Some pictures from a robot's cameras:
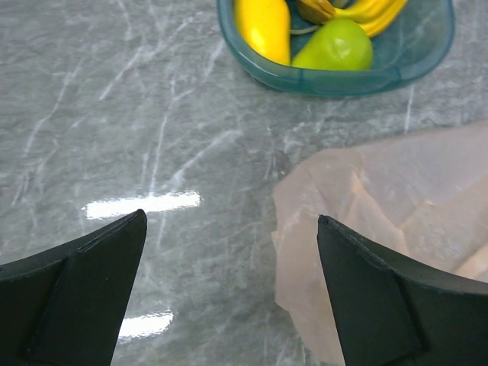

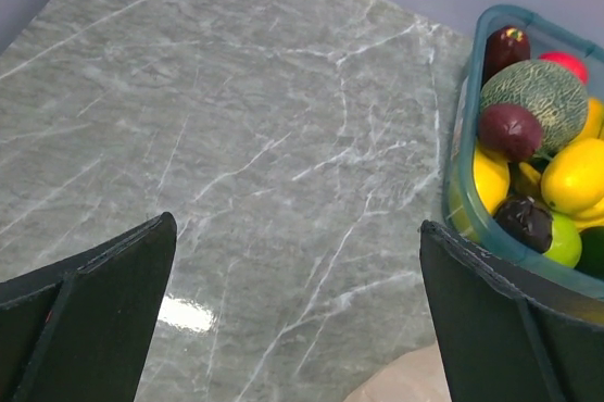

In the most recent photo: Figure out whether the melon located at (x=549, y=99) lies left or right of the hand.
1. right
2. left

1

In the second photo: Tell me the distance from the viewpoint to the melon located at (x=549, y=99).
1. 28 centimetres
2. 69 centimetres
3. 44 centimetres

3

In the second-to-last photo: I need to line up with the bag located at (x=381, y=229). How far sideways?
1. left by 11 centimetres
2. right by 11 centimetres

2

